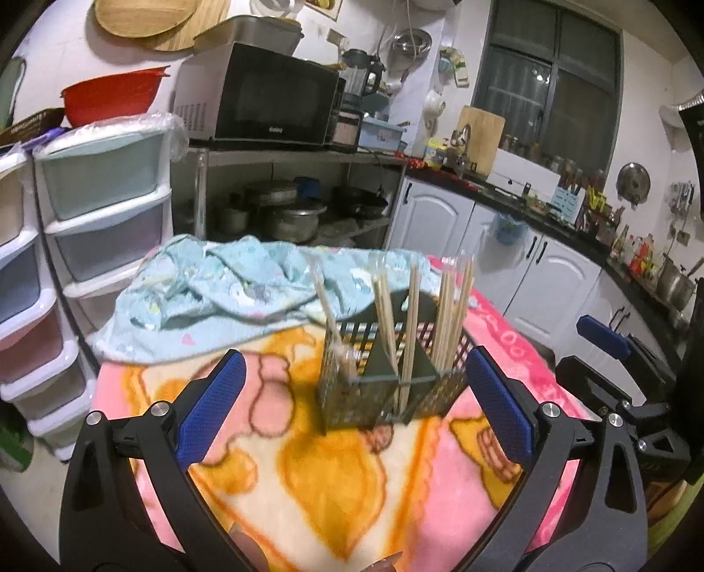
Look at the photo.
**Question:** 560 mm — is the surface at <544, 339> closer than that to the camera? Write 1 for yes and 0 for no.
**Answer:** 0

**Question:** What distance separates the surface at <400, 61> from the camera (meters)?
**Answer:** 1.271 m.

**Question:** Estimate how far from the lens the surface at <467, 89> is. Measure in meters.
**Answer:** 1.473 m.

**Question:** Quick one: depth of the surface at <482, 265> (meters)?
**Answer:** 1.374 m.

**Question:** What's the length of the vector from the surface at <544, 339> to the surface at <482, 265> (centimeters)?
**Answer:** 61.5 cm.

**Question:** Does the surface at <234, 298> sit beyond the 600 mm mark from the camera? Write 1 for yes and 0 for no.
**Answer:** 0

